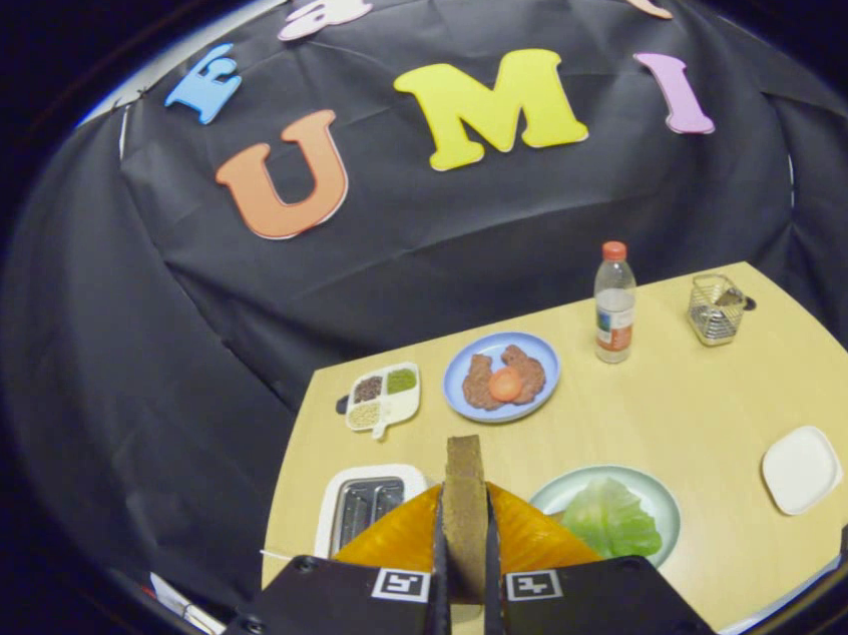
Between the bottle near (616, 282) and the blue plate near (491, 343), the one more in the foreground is the bottle.
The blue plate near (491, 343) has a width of 20.5 cm.
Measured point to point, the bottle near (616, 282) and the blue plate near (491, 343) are 28.8 cm apart.
